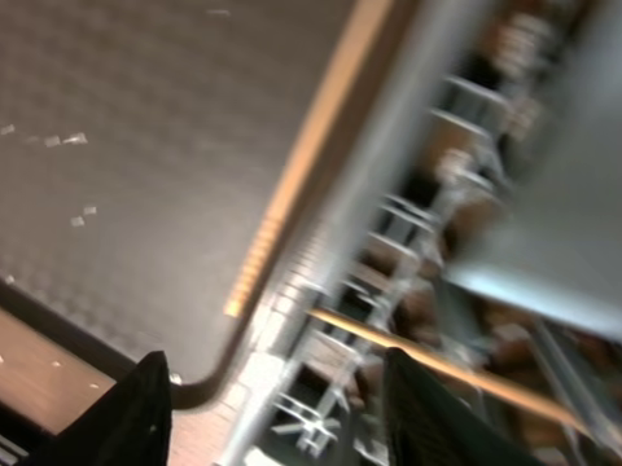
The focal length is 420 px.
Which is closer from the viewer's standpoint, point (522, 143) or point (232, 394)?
point (522, 143)

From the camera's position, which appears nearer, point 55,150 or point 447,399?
point 447,399

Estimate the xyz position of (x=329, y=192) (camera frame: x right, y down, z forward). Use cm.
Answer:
(1.0, -2.2, 22.7)

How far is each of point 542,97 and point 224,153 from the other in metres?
0.16

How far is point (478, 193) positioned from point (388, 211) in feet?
0.15

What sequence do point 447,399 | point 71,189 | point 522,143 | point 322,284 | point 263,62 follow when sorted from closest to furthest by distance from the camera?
point 447,399
point 322,284
point 522,143
point 263,62
point 71,189

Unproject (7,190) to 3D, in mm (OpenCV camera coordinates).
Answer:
(-217, -30, 283)

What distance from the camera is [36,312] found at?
0.31 m

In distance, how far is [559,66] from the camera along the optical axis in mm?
193

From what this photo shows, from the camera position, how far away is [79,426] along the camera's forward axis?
0.200 ft

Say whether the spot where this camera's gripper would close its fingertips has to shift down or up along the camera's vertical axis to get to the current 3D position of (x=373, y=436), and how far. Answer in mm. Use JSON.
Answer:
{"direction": "down", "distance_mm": 87}

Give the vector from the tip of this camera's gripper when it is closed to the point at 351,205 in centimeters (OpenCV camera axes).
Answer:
(2.0, -4.3, 4.2)

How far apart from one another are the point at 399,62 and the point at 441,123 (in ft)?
0.12

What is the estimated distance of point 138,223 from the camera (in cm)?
26.7

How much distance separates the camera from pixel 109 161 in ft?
0.85

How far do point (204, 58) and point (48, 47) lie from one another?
0.346ft

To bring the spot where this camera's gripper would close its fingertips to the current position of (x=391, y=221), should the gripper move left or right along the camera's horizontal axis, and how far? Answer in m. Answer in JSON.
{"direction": "right", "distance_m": 0.049}

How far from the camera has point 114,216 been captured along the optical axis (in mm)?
269

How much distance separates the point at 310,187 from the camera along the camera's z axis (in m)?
0.23

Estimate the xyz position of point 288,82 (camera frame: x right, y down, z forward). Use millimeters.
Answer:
(-12, -81, 224)

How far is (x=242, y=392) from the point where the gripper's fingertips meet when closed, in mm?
205

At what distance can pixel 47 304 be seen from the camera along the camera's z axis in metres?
0.30

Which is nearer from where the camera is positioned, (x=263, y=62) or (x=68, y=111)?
(x=263, y=62)

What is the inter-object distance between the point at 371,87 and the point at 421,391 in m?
0.17

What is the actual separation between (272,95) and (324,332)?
0.450ft

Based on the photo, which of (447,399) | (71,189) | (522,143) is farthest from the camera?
(71,189)

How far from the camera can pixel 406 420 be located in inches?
3.56
